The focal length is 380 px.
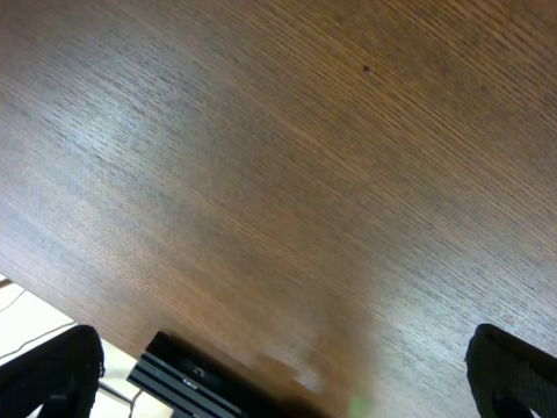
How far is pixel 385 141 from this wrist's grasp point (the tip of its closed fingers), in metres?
0.124

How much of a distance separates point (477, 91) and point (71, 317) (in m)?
0.364

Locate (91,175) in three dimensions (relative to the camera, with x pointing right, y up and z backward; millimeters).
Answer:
(-125, 22, -255)

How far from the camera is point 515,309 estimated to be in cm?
21.0

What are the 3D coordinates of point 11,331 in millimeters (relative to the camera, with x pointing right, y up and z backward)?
(-1127, -516, -1606)

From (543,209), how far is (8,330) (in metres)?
1.977

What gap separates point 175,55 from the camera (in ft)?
0.644

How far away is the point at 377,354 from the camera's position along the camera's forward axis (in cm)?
25.8

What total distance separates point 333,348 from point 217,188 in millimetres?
142

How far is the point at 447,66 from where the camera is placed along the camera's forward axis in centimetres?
16.2

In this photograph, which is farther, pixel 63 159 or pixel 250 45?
pixel 63 159

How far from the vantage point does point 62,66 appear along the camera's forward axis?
8.66 inches

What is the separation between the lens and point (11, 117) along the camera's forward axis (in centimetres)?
25.0

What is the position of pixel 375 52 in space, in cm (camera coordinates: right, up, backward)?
(4.4, 7.0, -16.8)

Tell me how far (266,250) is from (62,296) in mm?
211

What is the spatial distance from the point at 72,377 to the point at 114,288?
0.241 metres

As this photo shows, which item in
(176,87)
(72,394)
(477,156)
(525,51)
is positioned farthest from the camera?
(176,87)

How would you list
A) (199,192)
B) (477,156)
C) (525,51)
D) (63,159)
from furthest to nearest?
1. (63,159)
2. (199,192)
3. (477,156)
4. (525,51)

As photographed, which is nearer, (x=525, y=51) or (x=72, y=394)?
(x=72, y=394)

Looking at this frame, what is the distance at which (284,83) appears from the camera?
0.611ft

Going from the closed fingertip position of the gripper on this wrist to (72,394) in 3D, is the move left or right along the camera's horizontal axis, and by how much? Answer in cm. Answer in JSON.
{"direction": "left", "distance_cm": 4.8}

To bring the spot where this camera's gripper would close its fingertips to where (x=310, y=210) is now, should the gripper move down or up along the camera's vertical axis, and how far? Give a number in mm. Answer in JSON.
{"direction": "up", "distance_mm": 33}

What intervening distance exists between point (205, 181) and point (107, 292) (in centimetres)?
15.3

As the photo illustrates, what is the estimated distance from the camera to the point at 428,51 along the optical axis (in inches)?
6.34

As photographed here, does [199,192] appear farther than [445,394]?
No

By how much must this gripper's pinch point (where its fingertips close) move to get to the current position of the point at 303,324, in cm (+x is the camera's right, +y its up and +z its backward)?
(1.6, -4.7, -17.0)

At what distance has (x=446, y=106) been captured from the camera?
169 mm
